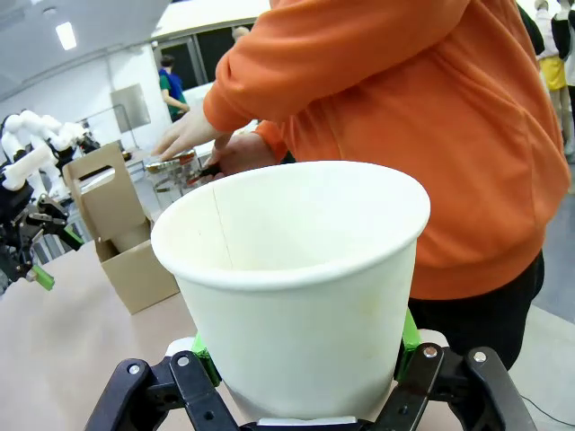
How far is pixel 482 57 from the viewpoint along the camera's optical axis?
0.233 metres

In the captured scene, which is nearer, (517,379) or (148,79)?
(517,379)

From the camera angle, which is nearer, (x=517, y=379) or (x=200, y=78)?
(x=517, y=379)

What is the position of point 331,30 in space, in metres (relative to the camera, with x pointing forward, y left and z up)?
(0.224, -0.034, 0.149)

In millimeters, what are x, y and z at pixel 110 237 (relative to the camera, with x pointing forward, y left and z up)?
(463, 279, -24)

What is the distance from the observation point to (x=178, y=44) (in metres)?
5.350

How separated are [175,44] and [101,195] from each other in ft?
20.357

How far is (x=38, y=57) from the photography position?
3.199 m

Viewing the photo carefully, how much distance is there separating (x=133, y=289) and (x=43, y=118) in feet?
6.783

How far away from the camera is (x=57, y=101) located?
4434 millimetres

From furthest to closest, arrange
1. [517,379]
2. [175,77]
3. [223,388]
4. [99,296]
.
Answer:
1. [175,77]
2. [517,379]
3. [99,296]
4. [223,388]

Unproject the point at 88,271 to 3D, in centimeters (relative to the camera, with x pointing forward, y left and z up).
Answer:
(57.9, 40.8, -10.1)

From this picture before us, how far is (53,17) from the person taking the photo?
7.418 feet

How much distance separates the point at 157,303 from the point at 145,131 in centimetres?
590.6

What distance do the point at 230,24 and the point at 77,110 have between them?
336.1 cm

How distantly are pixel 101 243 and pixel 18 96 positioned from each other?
237.98 inches

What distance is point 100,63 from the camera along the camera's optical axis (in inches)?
184.60

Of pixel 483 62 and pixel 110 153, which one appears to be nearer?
pixel 483 62

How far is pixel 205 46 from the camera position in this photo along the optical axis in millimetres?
5594

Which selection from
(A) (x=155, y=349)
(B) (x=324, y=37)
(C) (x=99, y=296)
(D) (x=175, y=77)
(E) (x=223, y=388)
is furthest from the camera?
(D) (x=175, y=77)

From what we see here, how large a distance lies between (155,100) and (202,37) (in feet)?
5.092

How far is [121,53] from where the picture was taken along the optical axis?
4.868 meters

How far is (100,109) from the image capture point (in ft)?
16.154
